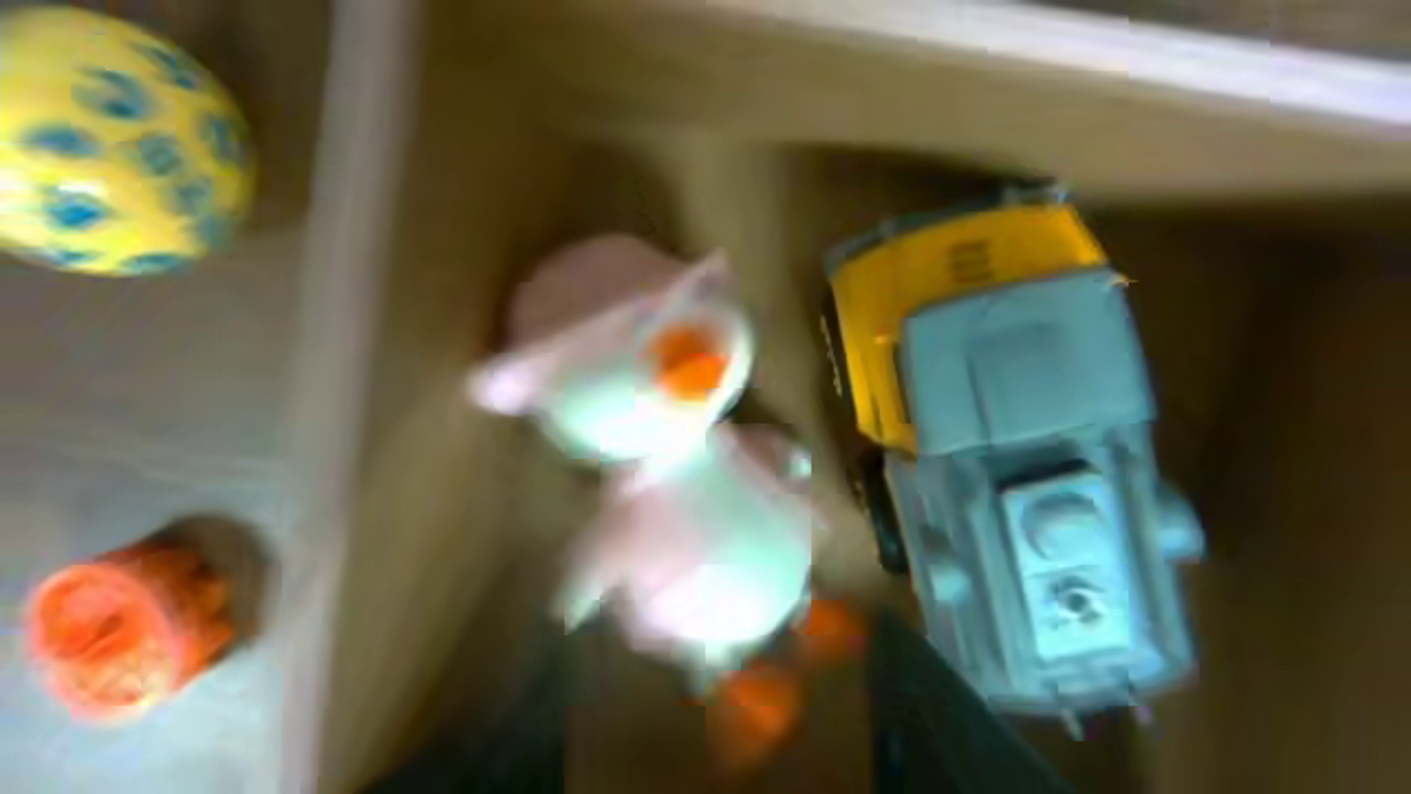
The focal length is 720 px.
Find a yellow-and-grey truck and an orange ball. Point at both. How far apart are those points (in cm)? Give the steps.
Yellow-and-grey truck: at (1026, 444), depth ~ 12.6 cm
Orange ball: at (131, 625), depth ~ 21.8 cm
Gap in the image plane ~ 24.1 cm
Depth gap = 21.8 - 12.6 = 9.2 cm
Distance = sqrt(gap in the image plane**2 + depth gap**2) = sqrt(24.1**2 + 9.2**2) = 25.8 cm
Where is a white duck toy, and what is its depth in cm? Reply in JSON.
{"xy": [664, 508], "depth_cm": 16.2}
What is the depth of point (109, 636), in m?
0.219
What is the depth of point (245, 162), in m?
0.202
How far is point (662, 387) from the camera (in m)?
0.152
